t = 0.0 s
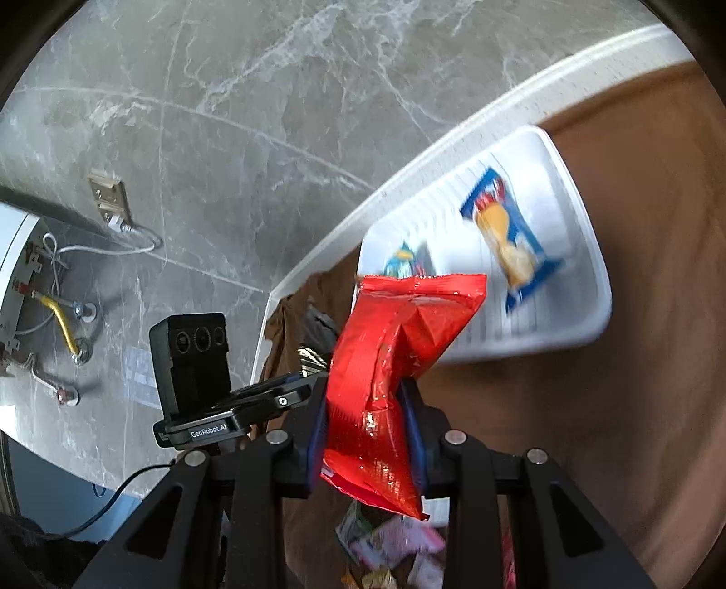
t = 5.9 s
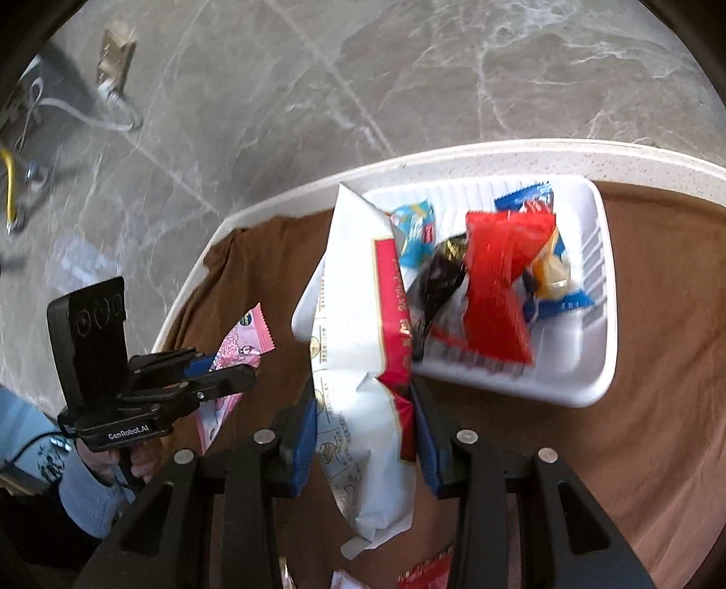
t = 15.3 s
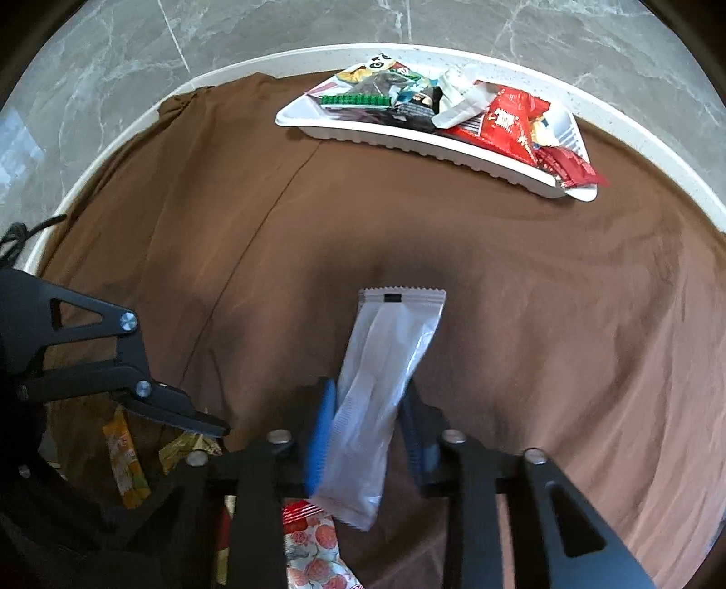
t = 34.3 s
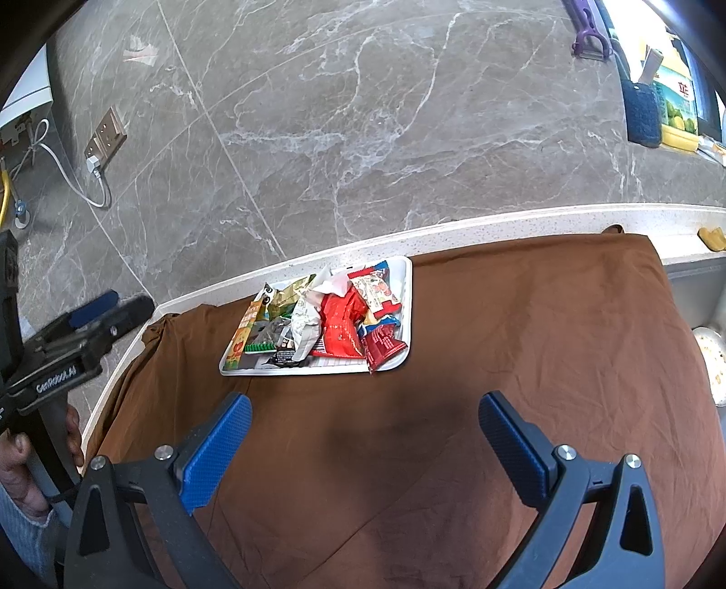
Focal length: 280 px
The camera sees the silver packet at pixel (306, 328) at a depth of 29.8cm.
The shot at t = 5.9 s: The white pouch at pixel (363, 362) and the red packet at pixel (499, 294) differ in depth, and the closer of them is the white pouch.
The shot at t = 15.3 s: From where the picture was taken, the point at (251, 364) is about 14.0cm away.
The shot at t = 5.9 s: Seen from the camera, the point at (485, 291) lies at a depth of 15.7cm.
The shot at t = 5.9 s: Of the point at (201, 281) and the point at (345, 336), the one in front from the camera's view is the point at (345, 336).
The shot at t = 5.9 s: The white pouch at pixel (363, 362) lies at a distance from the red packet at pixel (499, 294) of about 9.6cm.
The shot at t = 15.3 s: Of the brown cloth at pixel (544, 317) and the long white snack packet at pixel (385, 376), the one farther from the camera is the brown cloth.
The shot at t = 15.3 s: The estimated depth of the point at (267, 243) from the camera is 17.1cm.
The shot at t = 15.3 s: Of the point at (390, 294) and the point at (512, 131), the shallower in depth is the point at (390, 294).
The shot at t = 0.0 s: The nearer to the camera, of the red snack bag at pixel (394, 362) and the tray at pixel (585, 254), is the red snack bag.
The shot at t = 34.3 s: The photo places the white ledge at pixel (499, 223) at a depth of 34.3cm.
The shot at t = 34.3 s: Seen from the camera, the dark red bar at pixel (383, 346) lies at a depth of 27.4cm.
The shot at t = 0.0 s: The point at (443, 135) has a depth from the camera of 23.2cm.
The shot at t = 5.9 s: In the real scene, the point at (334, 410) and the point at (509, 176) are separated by 25.1cm, point to point.
